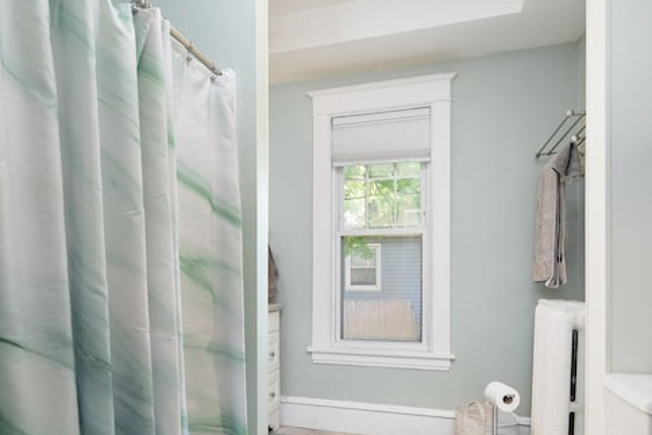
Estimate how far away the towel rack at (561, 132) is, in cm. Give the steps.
Edge pixels: (577, 111), (541, 159)
Real size ≈ 35.1 cm
Size in the image = √((577 − 541)² + (159 − 111)²) = 60 px
Focal length ≈ 400 px
Depth = focal length × real size ÷ size in the image = 400 × 35.1 ÷ 60 = 234.0 cm
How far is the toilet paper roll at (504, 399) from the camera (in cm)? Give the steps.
Edge pixels: (485, 386), (518, 406)
Real size ≈ 19.4 cm
Size in the image = √((518 − 485)² + (406 − 386)²) = 39 px
Depth = focal length × real size ÷ size in the image = 400 × 19.4 ÷ 39 = 199.0 cm
